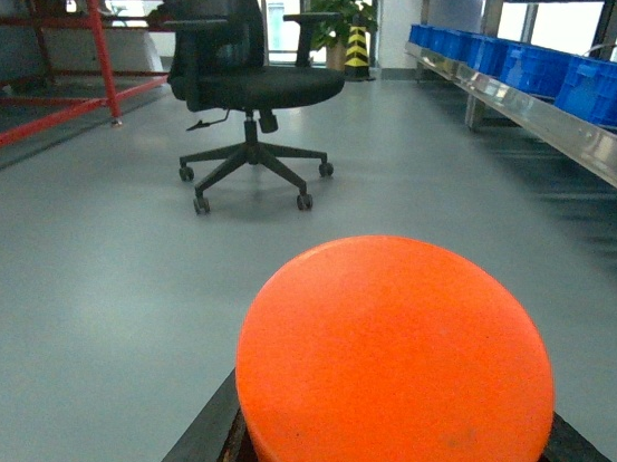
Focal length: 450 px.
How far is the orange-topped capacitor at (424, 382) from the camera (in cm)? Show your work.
Real span ≈ 4.5 cm
Edge pixels: (237, 382), (553, 382)
Span in pixels = 553 - 237 = 316 px
Distance = focal length × real span / span in pixels = 450 × 4.5 / 316 = 6.4 cm
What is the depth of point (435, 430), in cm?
6.0
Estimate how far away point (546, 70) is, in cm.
156.3
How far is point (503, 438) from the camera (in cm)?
6.0
